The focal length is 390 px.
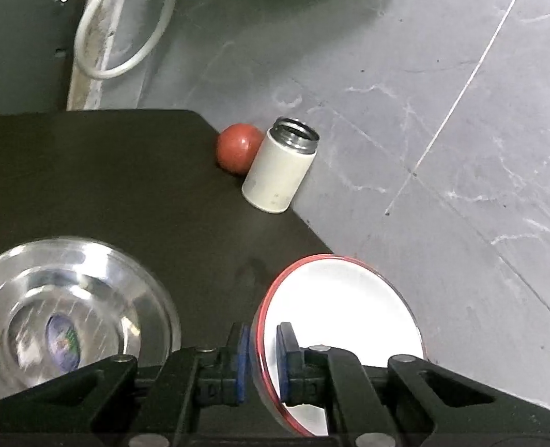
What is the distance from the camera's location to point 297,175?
468mm

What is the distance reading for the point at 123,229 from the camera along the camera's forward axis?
0.37 metres

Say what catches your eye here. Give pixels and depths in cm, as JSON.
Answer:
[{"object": "dark table", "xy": [52, 182], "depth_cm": 37.1}, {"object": "grey marble wall", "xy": [517, 90], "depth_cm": 29.5}, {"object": "grey cabinet", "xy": [0, 39], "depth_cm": 75.3}, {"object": "red ball", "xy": [239, 146], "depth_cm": 49.1}, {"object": "white hose", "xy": [113, 70], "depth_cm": 64.1}, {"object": "shiny steel bowl", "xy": [67, 317], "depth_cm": 25.7}]

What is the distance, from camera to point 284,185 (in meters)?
0.47

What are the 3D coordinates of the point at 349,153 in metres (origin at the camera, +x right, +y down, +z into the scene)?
(0.088, -0.083, 0.447)

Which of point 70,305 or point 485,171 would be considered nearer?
point 70,305

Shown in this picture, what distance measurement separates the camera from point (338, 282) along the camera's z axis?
0.18m

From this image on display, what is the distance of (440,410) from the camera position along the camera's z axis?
0.07 meters

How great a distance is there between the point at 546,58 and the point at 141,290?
41.3cm

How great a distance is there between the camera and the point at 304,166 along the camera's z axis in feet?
1.51

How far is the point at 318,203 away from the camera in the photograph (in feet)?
1.62

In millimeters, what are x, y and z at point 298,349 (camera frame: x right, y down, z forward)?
(7, 39, 115)

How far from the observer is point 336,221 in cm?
47.6

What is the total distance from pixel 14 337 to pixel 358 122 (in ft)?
1.33

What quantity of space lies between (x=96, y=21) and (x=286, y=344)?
2.528 ft

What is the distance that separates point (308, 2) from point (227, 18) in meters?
0.17

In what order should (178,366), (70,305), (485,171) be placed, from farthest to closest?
(485,171) > (70,305) > (178,366)

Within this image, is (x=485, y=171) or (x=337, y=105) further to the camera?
(x=337, y=105)
